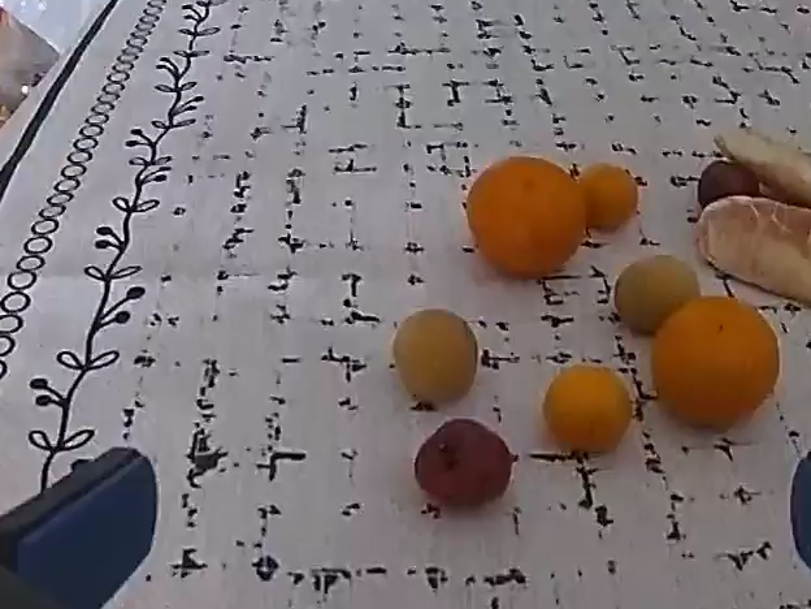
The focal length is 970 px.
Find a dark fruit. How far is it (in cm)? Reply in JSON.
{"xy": [463, 465], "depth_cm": 24.8}
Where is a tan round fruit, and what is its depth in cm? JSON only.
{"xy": [434, 348], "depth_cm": 28.6}
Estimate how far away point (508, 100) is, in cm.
44.1
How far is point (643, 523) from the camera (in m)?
0.255
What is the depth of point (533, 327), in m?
0.322
